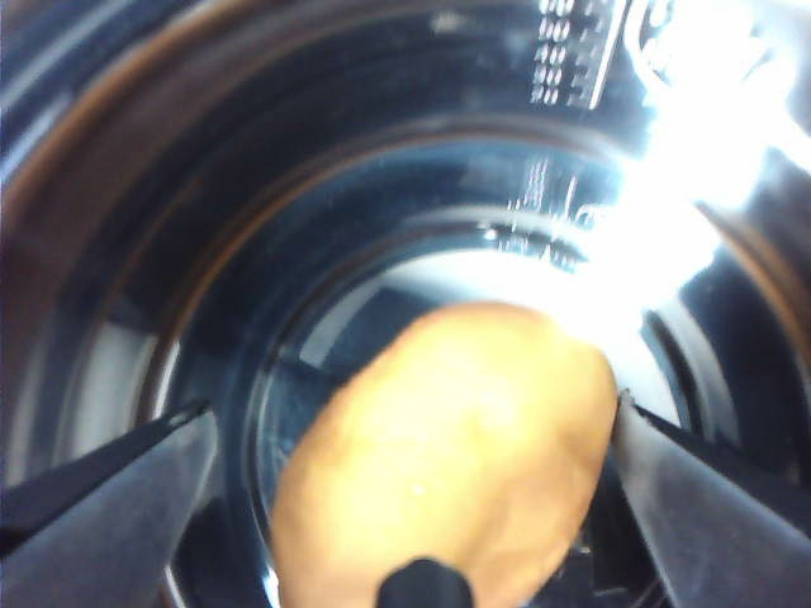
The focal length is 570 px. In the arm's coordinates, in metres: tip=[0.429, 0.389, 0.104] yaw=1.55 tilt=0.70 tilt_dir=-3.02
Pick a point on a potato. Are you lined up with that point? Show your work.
Potato: at (444, 449)
Going straight down, the gripper lands at: (415, 412)
Offset right in the picture ~ 0.009 m
Offset up in the picture ~ -0.011 m
Picture right, in the arm's axes = (cos(yaw), sin(yaw)) = (cos(1.55), sin(1.55)) = (0.021, 1.000)
Picture up, in the arm's axes = (-sin(yaw), cos(yaw)) = (-1.000, 0.021)
Move = offset right * picture right + offset up * picture up = 0.009 * (0.021, 1.000) + (-0.011) * (-1.000, 0.021) = (0.011, 0.009) m
Target = tip + move = (0.429, 0.389) + (0.011, 0.009) = (0.440, 0.398) m
Distance to move = sqrt(0.011**2 + 0.009**2) = 0.014 m
Lined up (within 0.02 m)? 0.014 < 0.02, so yes
